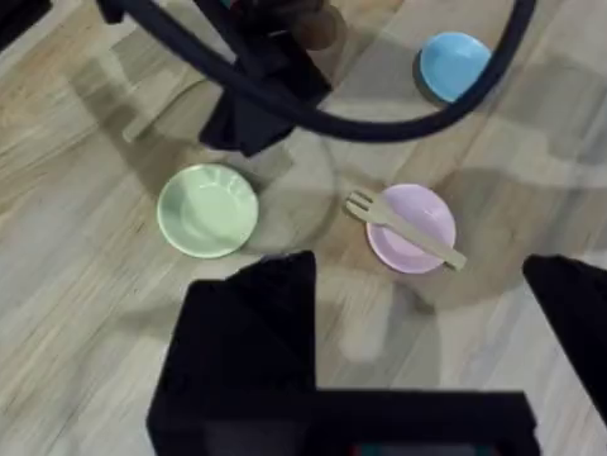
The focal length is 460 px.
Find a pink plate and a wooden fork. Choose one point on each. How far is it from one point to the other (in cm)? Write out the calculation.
Pink plate: pixel (415, 202), depth ≈ 40.5 cm
Wooden fork: pixel (367, 204), depth ≈ 38.7 cm
Gap in the image plane ≈ 4.4 cm
Depth gap = 40.5 − 38.7 = 1.8 cm
Total distance = √(gap in the image plane² + depth gap²) = √(4.4² + 1.8²) = 4.8 cm
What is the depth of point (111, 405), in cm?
33.5
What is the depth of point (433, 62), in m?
0.45
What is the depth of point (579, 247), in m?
0.43
